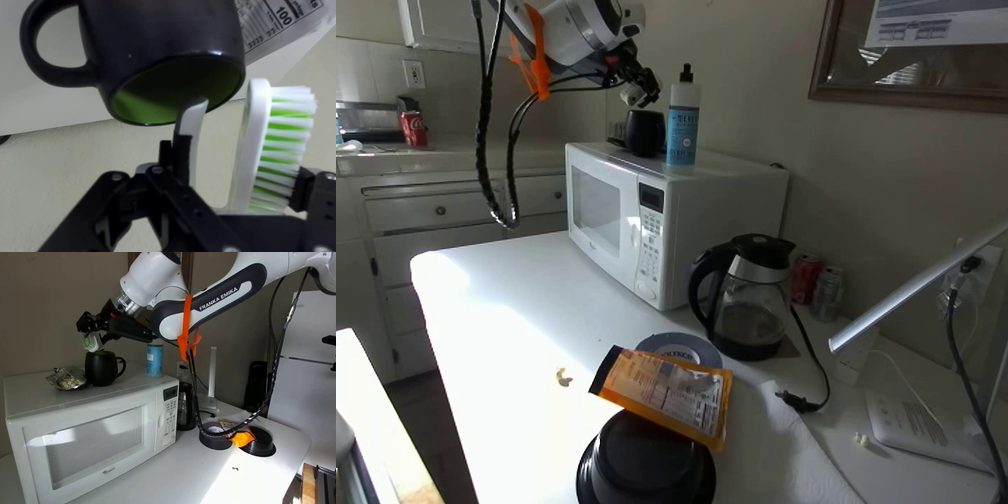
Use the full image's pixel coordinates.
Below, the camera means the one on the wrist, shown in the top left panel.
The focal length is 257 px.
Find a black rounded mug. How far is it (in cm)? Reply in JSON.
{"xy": [161, 32], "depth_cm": 12.8}
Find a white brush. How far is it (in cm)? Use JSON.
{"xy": [264, 151], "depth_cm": 12.9}
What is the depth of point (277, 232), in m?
0.087
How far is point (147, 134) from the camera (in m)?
0.443
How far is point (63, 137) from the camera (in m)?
0.424
